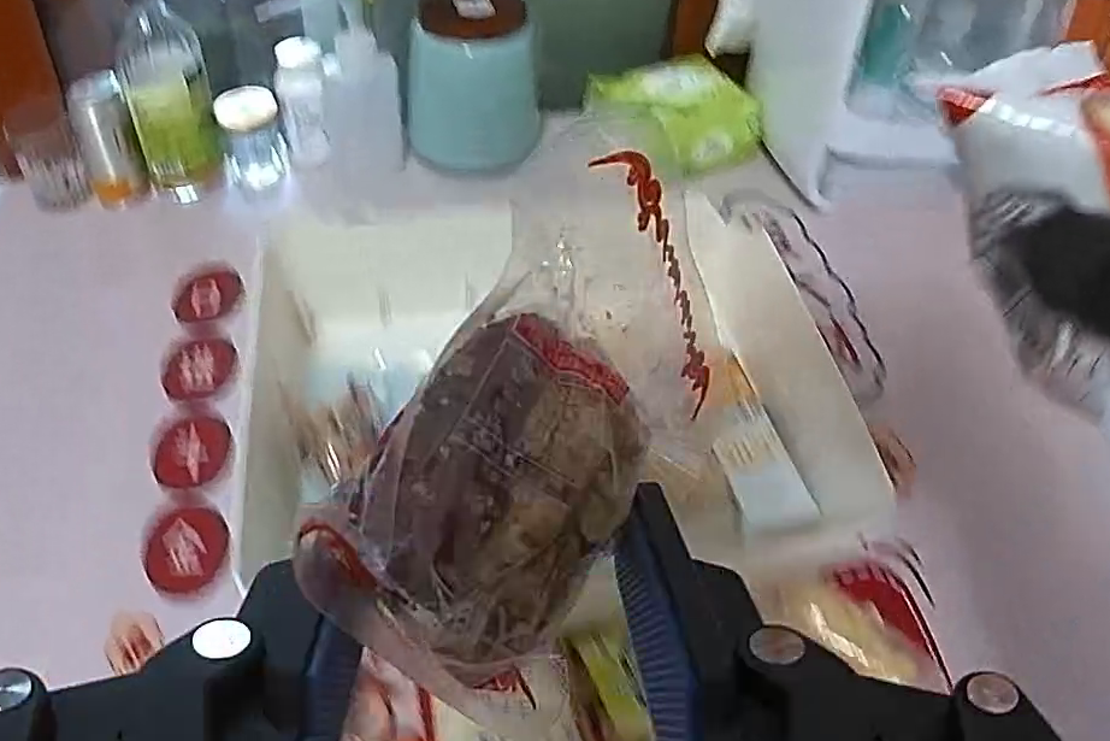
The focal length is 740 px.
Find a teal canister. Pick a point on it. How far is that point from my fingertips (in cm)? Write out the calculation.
Where the fingertips would meet: pixel (486, 509), depth ≈ 13.1 cm
Teal canister: pixel (476, 57), depth ≈ 54.4 cm
Ahead = object depth − fingertip depth = 54.4 − 13.1 = 41.3 cm
Right of the fingertips ≈ -0.8 cm
Down from the fingertips ≈ -23.3 cm
Total distance = √(ahead² + right² + down²) = √(41.3² + (-0.8)² + (-23.3)²) = 47.4 cm
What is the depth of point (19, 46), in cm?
54.4
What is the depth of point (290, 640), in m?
0.080
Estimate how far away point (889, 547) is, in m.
0.393
